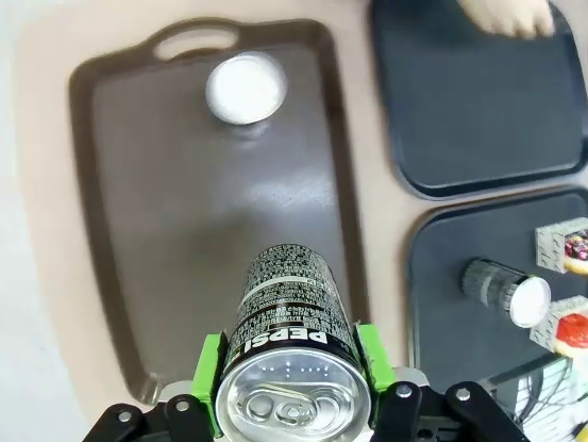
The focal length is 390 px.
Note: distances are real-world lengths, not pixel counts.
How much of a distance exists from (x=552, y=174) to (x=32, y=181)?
653 millimetres

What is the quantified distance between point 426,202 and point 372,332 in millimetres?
320

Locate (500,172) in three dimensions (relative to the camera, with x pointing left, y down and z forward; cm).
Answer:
(-25.6, -6.2, 42.8)

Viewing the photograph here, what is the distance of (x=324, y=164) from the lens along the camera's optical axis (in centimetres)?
40.2

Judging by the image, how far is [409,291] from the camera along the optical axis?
1.410 feet

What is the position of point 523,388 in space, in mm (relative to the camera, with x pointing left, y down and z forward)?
(-480, 339, 646)

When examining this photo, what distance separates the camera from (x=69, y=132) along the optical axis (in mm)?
344

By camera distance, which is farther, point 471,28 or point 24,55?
point 471,28

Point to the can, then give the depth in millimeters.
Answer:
[285, 340], 108 millimeters

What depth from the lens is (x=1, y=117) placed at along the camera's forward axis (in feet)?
1.159

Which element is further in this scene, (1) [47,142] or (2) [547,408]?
(2) [547,408]

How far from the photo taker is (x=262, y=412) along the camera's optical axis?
0.104m

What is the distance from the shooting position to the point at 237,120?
0.894ft

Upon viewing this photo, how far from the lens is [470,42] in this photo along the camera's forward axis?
404 mm

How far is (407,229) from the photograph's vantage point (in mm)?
424

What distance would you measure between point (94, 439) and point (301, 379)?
6.1 cm

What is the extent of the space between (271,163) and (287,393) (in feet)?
1.025

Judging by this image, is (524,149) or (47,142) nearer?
(47,142)
